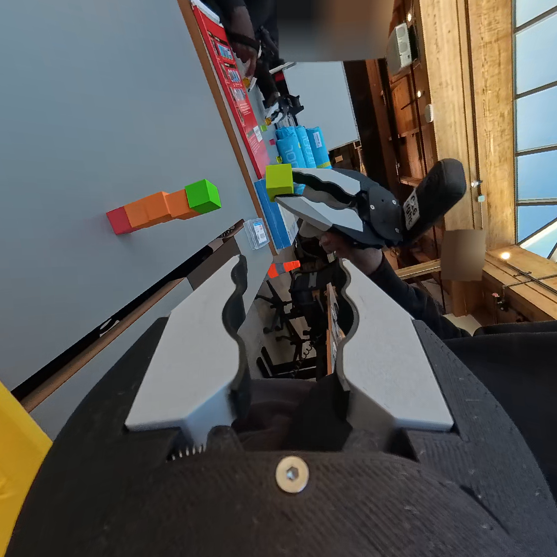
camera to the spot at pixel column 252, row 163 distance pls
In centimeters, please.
94.9 centimeters
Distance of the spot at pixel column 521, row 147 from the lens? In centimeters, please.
439.8 centimeters
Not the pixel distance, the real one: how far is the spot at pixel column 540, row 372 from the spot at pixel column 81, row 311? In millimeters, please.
416 millimeters
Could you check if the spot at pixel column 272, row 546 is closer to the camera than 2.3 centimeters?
no
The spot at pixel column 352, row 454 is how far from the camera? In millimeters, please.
51 millimeters
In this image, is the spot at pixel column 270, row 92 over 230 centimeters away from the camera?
no
